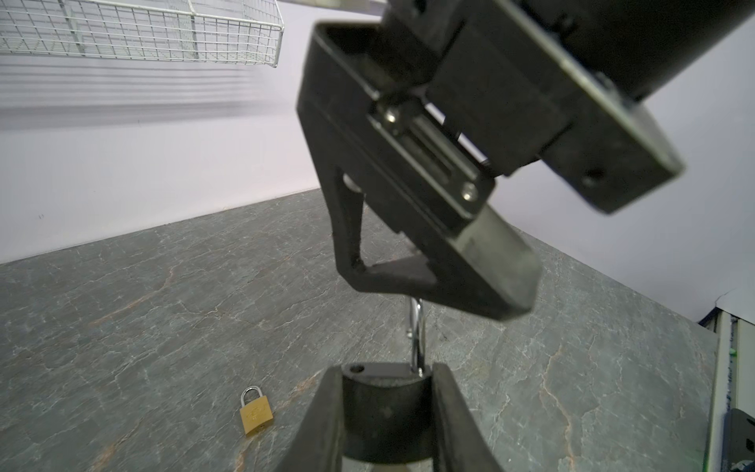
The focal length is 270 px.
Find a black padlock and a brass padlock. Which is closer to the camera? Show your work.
Black padlock: at (383, 408), depth ~ 7.4 cm
Brass padlock: at (256, 415), depth ~ 25.1 cm
Compare the depths: 7.4 < 25.1
Answer: black padlock
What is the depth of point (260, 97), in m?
0.54
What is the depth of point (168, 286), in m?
0.38
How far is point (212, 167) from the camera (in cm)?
53.5
